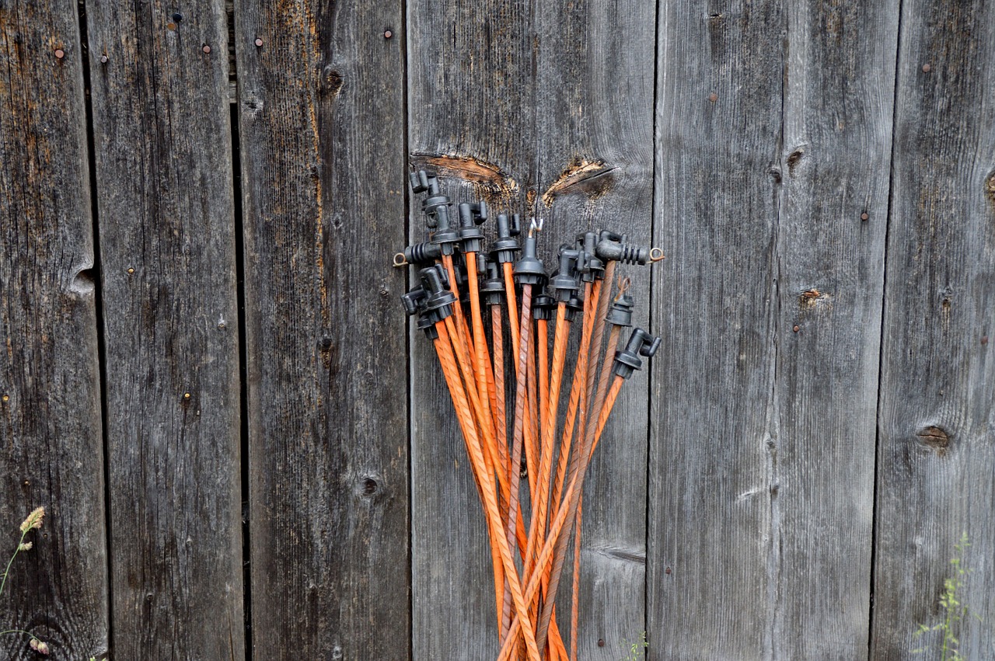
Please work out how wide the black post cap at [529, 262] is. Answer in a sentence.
The real-world width of the black post cap at [529, 262] is close to 26mm.

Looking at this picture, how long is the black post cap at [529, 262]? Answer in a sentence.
At its longest, the black post cap at [529, 262] measures roughly 60mm.

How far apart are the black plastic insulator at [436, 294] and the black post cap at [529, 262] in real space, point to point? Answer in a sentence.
The segment joining the black plastic insulator at [436, 294] and the black post cap at [529, 262] has a length of 95mm.

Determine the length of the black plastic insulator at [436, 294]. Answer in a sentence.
Judging from the image, the black plastic insulator at [436, 294] is about 53mm long.

